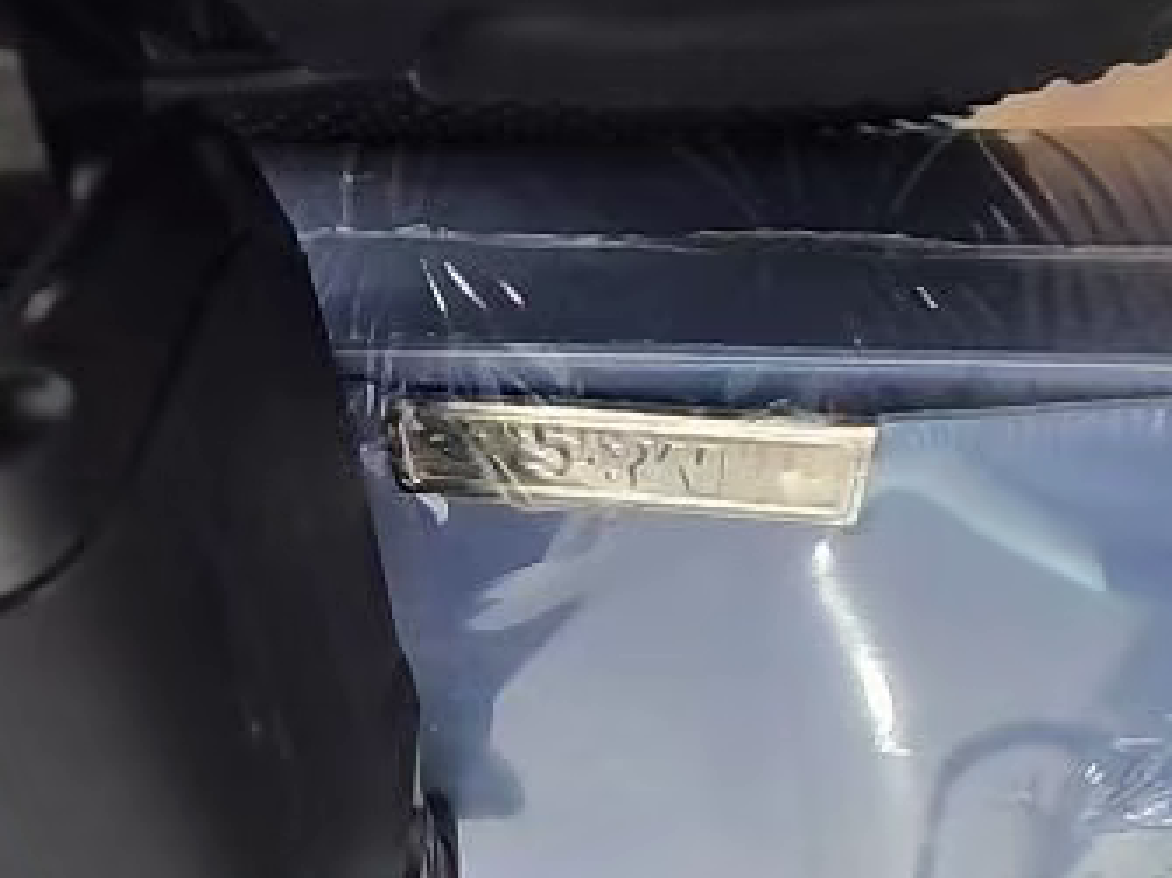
Find the depth of the small metal tag at (537, 456). Measure in cm. Leave out the unit.
9.0
how long is the small metal tag at (537, 456) actually, not in the image
Measure in cm. Leave out the unit.
4.0
